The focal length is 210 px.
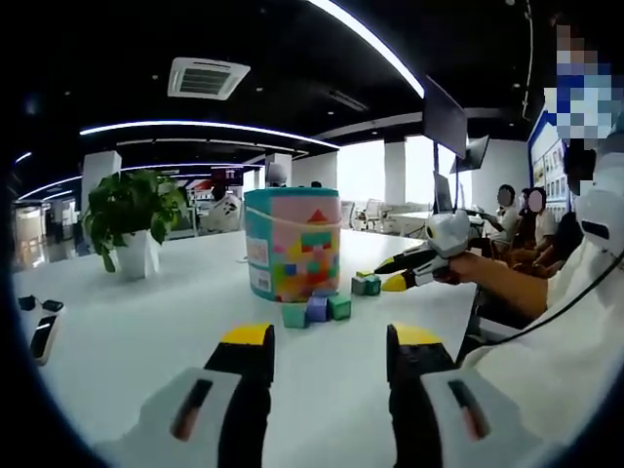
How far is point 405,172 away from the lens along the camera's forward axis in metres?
4.642

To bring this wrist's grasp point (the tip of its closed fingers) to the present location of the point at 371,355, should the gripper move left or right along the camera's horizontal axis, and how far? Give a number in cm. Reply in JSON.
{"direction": "right", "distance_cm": 5.9}

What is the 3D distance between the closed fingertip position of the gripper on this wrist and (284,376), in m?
0.125

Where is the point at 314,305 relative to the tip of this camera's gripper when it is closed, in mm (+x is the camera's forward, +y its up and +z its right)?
(170, -51, -14)

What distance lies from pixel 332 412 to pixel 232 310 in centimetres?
24.6

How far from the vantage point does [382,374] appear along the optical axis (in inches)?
7.28

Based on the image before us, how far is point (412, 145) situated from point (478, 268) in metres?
5.159

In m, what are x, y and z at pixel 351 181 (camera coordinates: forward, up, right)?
(5.514, 1.523, 0.702)

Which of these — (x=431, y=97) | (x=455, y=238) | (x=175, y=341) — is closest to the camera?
(x=175, y=341)

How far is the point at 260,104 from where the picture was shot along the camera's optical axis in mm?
3201

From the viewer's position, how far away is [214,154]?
18.526ft

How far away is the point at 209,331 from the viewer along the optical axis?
0.245m

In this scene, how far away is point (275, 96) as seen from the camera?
2.959 meters

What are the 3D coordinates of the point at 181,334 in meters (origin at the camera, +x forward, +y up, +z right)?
(0.224, -0.144, -0.212)

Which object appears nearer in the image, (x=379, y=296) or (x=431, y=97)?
(x=379, y=296)

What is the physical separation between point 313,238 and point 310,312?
12.1 cm

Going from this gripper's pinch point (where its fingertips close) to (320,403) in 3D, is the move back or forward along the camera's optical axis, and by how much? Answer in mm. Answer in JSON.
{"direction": "forward", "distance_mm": 26}

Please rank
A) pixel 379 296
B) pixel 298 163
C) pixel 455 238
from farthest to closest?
pixel 298 163 → pixel 379 296 → pixel 455 238

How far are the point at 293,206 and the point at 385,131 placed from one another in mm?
5424

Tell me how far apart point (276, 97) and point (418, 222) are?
10.423 ft

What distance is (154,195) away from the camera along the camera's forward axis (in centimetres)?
38.1

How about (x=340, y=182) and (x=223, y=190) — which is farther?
(x=340, y=182)

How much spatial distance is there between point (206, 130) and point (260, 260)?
5.136 meters

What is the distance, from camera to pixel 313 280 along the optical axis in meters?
0.361

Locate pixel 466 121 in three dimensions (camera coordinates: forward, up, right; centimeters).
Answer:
(102.1, 80.9, 98.1)

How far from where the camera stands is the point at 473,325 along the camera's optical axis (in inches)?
13.72
